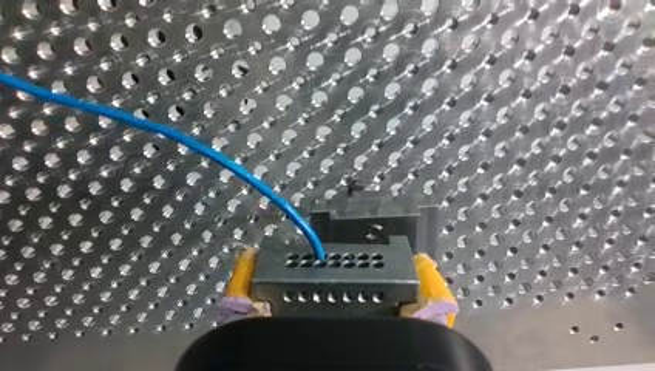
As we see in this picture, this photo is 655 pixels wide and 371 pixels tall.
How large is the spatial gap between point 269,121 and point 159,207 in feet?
0.285

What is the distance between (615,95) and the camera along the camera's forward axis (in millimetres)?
243

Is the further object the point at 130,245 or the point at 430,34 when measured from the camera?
the point at 130,245

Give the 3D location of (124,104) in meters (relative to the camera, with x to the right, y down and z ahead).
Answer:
(-0.110, -0.050, 0.250)

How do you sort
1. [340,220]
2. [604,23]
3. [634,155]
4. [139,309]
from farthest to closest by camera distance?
1. [139,309]
2. [634,155]
3. [604,23]
4. [340,220]

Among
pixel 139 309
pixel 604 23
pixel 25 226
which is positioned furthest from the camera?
pixel 139 309

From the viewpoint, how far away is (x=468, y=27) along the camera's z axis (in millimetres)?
229

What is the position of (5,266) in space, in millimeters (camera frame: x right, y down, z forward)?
(-207, 43, 297)

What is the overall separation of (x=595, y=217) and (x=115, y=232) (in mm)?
288

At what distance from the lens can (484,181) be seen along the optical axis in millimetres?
266

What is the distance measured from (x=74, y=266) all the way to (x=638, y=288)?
1.179 feet

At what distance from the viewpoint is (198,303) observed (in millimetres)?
308

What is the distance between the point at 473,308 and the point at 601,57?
0.166 metres

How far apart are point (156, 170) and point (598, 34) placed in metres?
0.243

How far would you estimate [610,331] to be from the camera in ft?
1.033

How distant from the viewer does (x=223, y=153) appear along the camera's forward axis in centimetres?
26.0

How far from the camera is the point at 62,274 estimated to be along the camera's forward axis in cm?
29.9

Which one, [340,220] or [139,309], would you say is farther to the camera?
[139,309]

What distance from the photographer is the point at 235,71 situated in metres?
0.240

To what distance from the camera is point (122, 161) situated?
0.263 meters

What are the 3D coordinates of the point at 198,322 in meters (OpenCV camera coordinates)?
(-0.088, 0.083, 0.315)

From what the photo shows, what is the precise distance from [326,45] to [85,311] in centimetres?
23.5
